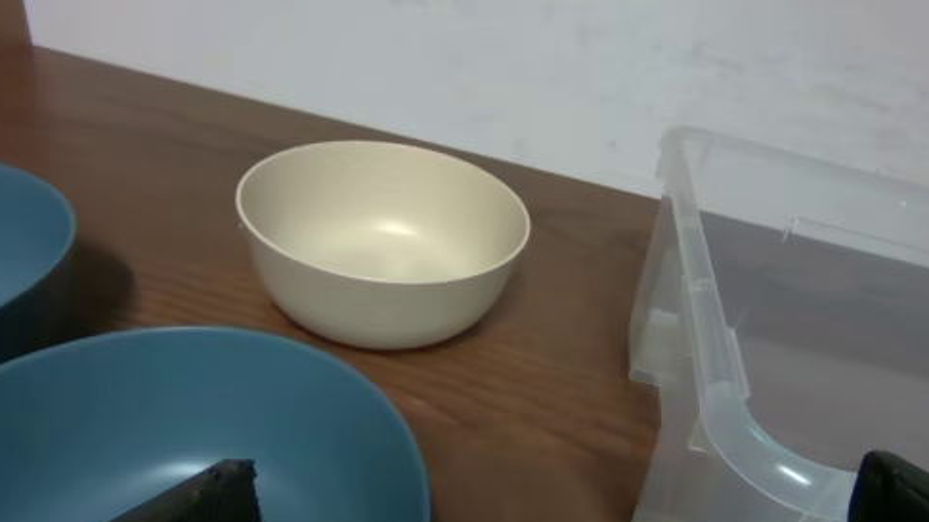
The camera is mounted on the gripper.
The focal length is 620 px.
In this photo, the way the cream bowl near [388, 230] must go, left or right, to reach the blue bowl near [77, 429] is left.
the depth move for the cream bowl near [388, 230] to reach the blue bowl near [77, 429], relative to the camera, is closer
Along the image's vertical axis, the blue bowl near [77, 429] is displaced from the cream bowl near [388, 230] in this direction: down.
